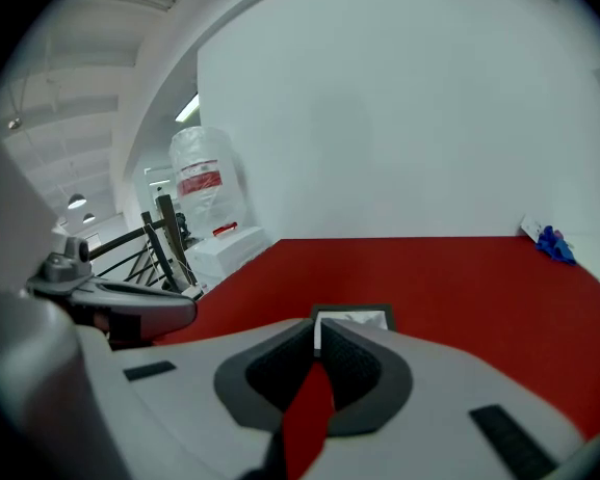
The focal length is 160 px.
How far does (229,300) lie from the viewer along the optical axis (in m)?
0.39

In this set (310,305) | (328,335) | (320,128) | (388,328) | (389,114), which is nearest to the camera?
(328,335)

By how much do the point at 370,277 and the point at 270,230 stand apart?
1.860 ft

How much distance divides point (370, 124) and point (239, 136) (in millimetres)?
606

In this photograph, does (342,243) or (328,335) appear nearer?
(328,335)

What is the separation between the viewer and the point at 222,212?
0.60 metres

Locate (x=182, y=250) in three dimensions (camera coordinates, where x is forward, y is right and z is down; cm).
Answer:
(174.7, -147.8, 13.2)

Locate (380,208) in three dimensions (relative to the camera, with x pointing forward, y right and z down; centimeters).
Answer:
(52.6, 29.1, -11.7)

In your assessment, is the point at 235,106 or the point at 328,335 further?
the point at 235,106

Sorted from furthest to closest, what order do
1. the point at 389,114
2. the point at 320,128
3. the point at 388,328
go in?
the point at 320,128 > the point at 389,114 > the point at 388,328

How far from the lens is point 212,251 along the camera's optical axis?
54.7cm

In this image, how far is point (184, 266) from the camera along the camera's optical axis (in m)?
1.77

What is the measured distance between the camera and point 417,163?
412mm

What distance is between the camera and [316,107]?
48.9 cm

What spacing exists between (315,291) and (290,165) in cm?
51.4

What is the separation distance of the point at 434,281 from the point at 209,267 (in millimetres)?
728

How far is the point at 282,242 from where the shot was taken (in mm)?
736

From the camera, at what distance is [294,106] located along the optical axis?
0.52 m

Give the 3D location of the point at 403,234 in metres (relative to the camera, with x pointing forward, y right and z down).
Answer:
(0.515, 0.386, -0.022)

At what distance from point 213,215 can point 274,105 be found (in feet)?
1.73

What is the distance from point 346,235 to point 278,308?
41.4 cm

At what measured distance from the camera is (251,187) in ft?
2.50
